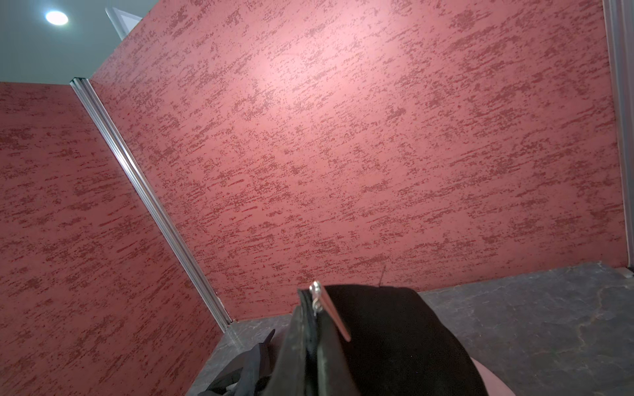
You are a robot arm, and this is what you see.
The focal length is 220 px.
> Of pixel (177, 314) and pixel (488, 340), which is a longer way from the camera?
pixel (177, 314)
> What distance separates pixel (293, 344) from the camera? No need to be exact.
about 0.07 metres
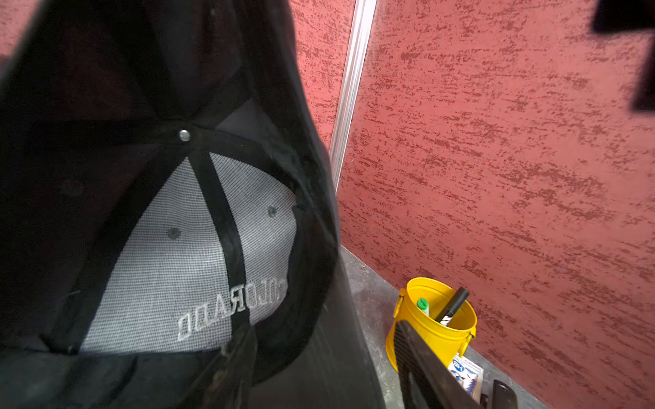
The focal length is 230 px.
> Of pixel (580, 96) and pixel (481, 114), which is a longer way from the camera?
pixel (481, 114)
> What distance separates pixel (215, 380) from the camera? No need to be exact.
about 0.07 metres
